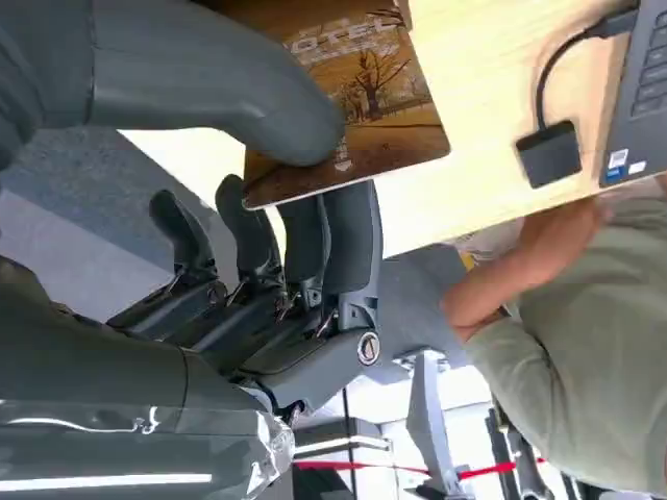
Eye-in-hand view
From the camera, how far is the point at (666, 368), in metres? about 0.549 metres
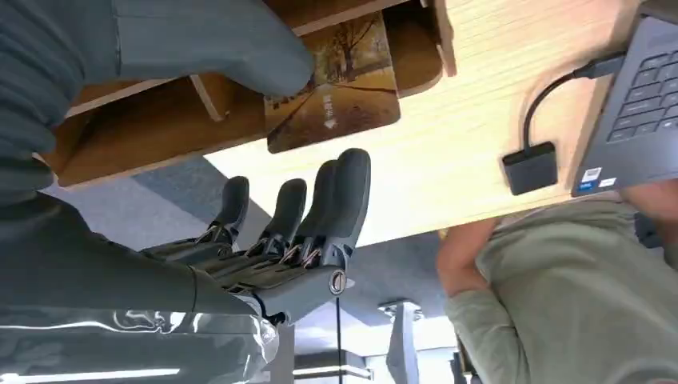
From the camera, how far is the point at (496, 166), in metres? about 0.398 metres
